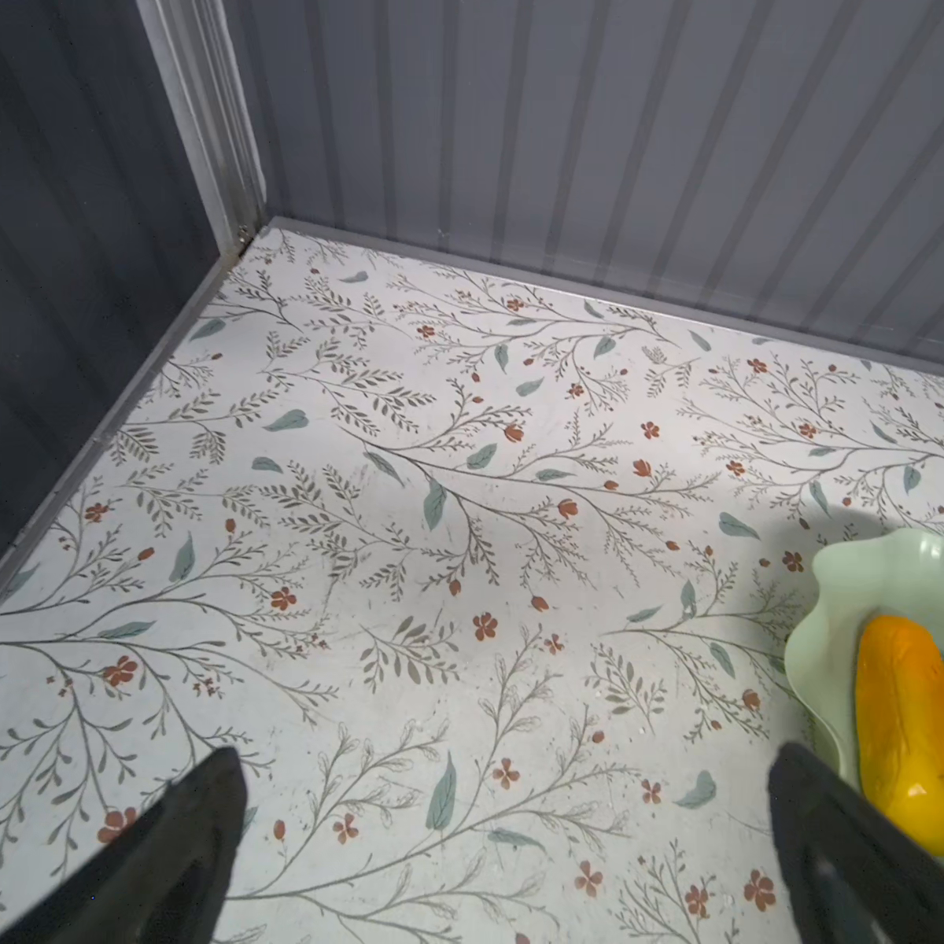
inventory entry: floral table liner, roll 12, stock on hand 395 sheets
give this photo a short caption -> pale green dish on a floral surface
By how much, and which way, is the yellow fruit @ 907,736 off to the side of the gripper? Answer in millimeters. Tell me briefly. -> Should be 221 millimeters right.
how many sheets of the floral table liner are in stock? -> there are 395 sheets in stock.
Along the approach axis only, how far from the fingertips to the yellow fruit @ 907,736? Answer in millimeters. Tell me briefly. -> Still 133 millimeters.
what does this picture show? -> a white surface with a leaf and flower print sits against grey ridged walls, with a wavy-edged pale green dish holding an orange-yellow item at the right and dark gripper fingers at the bottom.
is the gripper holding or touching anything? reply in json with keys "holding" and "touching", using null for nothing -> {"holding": null, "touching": null}
